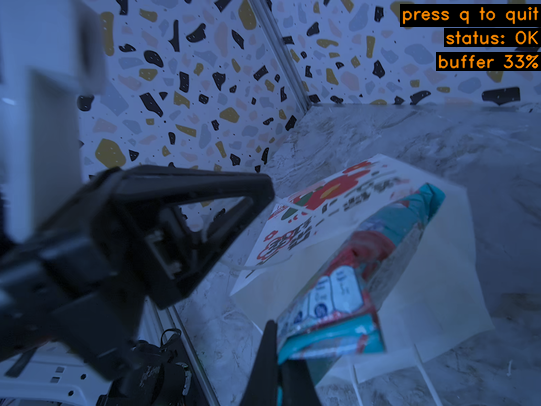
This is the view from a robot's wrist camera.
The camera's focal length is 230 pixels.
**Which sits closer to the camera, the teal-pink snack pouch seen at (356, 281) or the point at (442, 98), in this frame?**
teal-pink snack pouch seen at (356, 281)

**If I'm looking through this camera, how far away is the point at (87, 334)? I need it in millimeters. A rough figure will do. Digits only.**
88

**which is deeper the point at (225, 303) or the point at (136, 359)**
point at (225, 303)

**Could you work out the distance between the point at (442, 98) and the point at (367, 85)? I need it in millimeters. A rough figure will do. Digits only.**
186

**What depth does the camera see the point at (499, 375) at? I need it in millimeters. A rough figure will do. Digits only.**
245

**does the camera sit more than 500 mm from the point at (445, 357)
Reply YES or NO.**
NO

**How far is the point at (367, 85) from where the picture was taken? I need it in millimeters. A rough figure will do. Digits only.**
613

